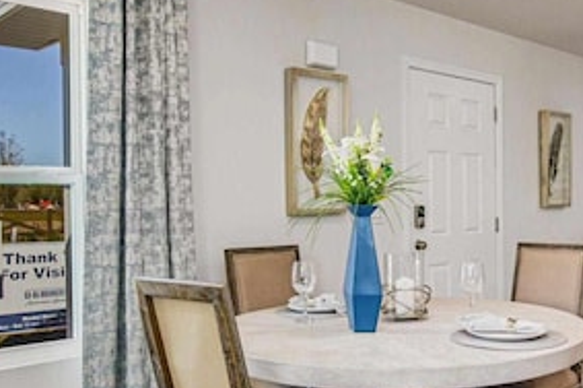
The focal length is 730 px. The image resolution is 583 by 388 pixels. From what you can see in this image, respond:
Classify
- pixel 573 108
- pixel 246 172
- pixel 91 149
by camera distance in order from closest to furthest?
pixel 91 149 < pixel 246 172 < pixel 573 108

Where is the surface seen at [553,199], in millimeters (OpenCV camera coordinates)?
(2021, 39, 5368)

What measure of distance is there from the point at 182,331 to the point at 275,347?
0.30m

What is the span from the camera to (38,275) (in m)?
3.11

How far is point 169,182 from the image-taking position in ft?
10.3

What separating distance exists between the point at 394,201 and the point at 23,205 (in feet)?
6.82

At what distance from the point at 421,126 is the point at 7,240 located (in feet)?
7.94

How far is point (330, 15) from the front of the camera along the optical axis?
3.98 metres

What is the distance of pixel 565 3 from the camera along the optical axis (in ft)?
13.8

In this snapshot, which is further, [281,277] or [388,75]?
[388,75]

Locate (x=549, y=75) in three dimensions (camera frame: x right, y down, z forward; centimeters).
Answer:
(200, -92, 541)

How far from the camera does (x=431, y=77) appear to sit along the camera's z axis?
4520 mm

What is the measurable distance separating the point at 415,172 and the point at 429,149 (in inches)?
7.9

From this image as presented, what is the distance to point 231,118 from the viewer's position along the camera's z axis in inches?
140

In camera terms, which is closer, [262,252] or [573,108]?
[262,252]

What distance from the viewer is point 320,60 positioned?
152 inches

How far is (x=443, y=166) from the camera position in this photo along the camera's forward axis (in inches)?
180

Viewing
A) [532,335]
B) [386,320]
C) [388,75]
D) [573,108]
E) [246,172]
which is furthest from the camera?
[573,108]

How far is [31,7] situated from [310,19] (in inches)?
54.6

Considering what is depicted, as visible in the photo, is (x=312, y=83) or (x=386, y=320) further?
(x=312, y=83)

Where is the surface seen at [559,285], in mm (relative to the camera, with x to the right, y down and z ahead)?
(1207, 414, 3120)

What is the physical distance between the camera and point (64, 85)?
10.4 ft

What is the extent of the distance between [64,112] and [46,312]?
82 centimetres
